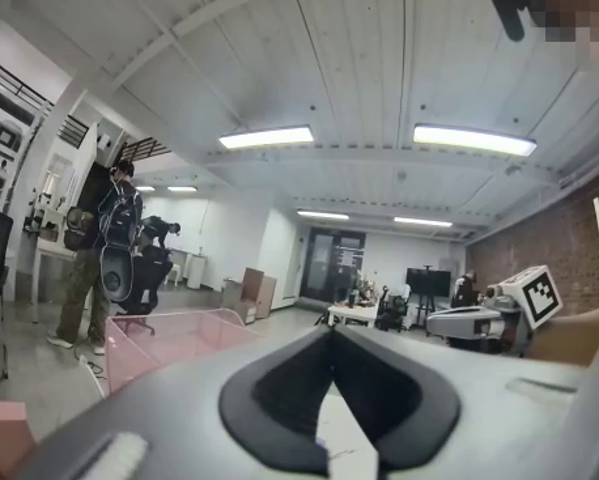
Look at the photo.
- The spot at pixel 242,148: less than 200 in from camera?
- yep
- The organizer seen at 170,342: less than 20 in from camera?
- yep
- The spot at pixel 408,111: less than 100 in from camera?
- yep
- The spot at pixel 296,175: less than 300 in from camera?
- yep
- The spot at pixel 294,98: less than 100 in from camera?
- yep
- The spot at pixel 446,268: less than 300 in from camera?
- yep
